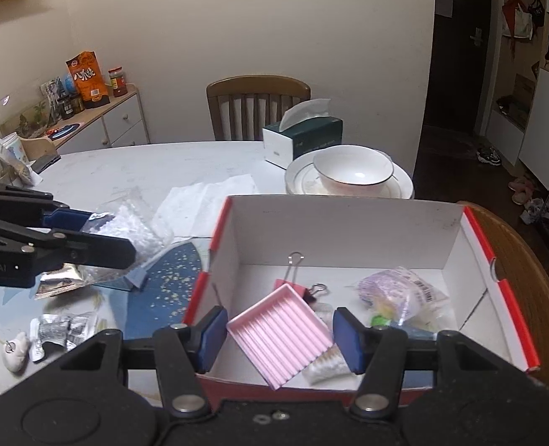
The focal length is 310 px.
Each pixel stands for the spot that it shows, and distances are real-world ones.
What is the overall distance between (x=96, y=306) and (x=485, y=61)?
3.318 meters

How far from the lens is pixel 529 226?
5.131ft

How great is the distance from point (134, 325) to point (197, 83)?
1.199 m

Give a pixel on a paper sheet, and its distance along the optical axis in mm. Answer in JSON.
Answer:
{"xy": [204, 197], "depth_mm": 537}

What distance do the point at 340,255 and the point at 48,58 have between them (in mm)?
1510

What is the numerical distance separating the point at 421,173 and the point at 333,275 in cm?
200.6

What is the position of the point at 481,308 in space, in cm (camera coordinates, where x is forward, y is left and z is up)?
(25.8, -21.2, -8.5)

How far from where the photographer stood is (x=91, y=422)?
42mm

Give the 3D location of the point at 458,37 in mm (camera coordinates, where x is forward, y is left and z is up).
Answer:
(2103, -1654, 1729)

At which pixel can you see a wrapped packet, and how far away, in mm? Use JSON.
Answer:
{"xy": [396, 289], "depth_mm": 289}

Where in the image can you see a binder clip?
[290,280]

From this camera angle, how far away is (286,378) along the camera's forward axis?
5.33 inches

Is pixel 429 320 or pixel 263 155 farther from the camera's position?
pixel 263 155

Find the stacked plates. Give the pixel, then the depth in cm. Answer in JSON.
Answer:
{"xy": [300, 176], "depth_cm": 50.6}

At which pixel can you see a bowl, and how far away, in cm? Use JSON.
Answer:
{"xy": [352, 166], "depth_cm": 46.7}

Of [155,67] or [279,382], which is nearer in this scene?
[279,382]

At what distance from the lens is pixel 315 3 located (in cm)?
99.6

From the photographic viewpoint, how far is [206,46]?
1153mm

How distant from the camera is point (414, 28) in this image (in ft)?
3.226

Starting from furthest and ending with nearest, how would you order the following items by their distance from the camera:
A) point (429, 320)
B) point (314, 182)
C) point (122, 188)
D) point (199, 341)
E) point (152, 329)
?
point (122, 188) → point (314, 182) → point (152, 329) → point (429, 320) → point (199, 341)

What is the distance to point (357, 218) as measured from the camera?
0.348 meters

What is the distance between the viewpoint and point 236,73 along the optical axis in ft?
4.009

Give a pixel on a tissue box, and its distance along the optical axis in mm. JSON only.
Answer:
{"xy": [303, 139], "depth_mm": 568}
